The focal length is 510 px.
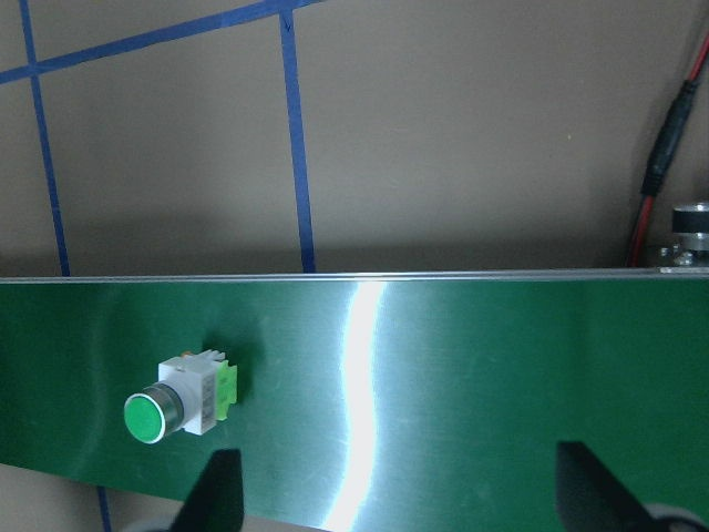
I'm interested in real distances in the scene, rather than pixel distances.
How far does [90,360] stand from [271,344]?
14.3cm

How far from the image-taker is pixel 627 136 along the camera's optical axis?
275 millimetres

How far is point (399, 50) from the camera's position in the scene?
0.313 m

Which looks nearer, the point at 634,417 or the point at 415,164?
the point at 634,417

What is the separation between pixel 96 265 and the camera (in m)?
0.429

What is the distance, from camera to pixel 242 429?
31.8cm

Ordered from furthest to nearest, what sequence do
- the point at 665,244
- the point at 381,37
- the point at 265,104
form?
1. the point at 265,104
2. the point at 381,37
3. the point at 665,244

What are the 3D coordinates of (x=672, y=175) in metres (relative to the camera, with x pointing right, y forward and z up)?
(0.166, 0.271, 0.047)

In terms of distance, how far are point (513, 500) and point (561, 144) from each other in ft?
0.633

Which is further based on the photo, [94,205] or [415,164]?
[94,205]

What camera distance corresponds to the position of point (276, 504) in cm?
31.6

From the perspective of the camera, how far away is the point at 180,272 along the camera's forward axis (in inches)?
15.72

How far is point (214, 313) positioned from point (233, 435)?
7.8 centimetres

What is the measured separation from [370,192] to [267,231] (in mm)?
83

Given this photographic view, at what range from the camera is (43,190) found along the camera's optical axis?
0.439m

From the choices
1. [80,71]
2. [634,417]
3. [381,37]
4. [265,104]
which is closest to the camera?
[634,417]

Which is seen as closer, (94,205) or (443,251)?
(443,251)

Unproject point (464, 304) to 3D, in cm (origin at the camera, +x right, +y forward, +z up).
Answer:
(5.3, 25.5, -1.9)

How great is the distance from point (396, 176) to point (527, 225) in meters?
0.086

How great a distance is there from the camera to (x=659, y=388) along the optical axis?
22.7 cm

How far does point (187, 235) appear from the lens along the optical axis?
391 mm

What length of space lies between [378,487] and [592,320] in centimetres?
14.9

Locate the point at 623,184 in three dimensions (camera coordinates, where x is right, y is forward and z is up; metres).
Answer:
(0.144, 0.280, 0.044)
